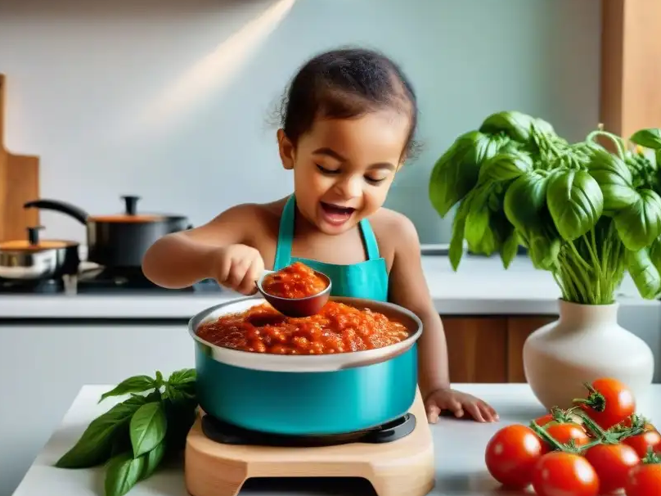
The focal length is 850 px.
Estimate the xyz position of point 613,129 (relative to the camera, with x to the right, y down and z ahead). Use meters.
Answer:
(0.84, -0.35, 2.55)

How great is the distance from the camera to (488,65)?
2661 mm

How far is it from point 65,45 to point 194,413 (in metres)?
1.87

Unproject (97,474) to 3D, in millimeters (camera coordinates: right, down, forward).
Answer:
(-268, 260, 971)

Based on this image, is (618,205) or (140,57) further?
(140,57)

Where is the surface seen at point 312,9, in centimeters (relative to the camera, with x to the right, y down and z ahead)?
(-5, -74, 261)

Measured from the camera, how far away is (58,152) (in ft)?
8.61

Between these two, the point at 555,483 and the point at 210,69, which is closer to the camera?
the point at 555,483

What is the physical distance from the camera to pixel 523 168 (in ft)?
3.63

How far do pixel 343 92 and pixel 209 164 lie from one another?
158 centimetres

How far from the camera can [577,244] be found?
46.2 inches

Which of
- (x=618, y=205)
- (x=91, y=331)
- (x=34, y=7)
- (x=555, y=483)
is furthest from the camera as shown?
(x=34, y=7)

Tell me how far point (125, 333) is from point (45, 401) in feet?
0.84

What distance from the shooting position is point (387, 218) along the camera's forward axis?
1.40m

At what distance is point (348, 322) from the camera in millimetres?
966

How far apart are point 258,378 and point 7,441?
1.37m

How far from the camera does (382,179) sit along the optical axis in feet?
3.74

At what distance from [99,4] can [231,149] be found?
0.60 m

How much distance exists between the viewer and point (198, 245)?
113 centimetres

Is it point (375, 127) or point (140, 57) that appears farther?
point (140, 57)

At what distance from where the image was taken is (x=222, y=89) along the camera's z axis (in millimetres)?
2628

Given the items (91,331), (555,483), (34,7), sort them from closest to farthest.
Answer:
(555,483) → (91,331) → (34,7)

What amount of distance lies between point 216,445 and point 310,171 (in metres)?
0.40
